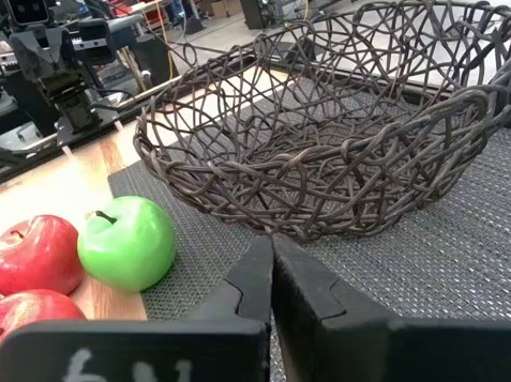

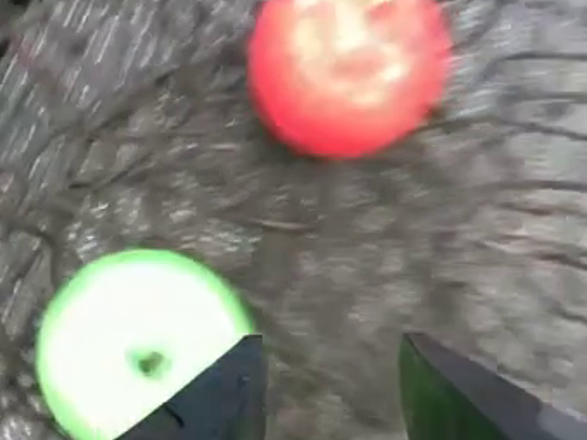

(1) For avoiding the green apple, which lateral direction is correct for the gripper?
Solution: right
